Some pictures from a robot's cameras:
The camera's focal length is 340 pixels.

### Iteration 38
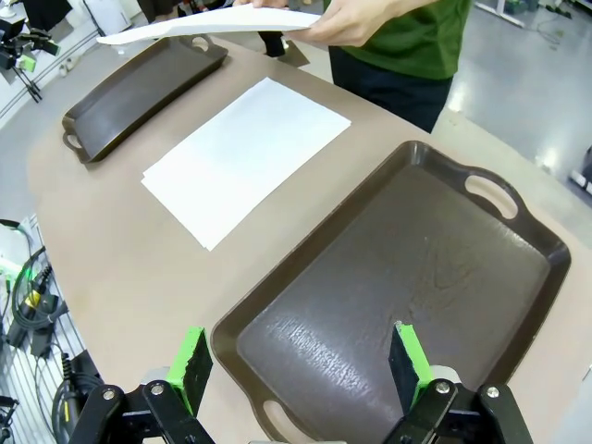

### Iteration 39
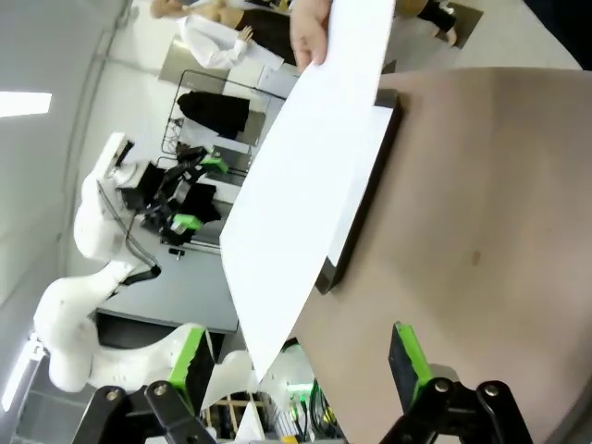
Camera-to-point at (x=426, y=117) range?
about 473 millimeters
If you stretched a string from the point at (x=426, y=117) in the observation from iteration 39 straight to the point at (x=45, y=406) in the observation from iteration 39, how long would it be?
about 4005 millimeters
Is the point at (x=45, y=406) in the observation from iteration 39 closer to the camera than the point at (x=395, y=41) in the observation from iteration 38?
no
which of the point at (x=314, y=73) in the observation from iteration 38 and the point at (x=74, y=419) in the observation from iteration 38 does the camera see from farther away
the point at (x=314, y=73) in the observation from iteration 38
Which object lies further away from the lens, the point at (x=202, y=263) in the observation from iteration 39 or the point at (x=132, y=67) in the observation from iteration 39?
the point at (x=202, y=263) in the observation from iteration 39
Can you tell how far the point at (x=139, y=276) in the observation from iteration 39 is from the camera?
about 632 millimeters
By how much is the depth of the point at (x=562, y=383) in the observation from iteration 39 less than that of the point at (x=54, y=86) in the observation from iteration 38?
2806 millimeters
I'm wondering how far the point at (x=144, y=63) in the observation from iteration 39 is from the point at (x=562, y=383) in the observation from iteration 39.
about 4627 millimeters
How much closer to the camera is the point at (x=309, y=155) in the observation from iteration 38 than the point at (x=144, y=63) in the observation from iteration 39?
3076 millimeters
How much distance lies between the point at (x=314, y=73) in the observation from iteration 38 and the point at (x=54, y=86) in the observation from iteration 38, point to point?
about 3357 millimeters
